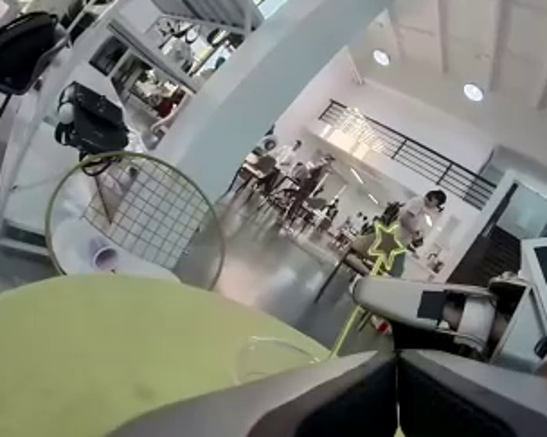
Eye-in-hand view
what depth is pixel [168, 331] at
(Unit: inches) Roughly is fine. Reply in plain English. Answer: Approximately 13 inches.
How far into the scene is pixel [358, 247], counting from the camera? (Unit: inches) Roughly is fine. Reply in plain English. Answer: 81 inches or so.
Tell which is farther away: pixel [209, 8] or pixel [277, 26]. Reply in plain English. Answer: Pixel [209, 8], by depth.
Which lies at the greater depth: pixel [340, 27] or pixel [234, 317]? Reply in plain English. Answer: That would be pixel [340, 27].
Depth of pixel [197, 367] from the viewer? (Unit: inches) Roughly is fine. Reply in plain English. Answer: Approximately 12 inches.
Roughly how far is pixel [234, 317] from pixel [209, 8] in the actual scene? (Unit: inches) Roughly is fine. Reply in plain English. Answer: roughly 68 inches
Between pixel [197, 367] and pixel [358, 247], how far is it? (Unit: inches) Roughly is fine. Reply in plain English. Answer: 75 inches or so.
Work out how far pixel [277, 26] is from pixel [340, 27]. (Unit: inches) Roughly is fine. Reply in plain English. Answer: They're about 10 inches apart.
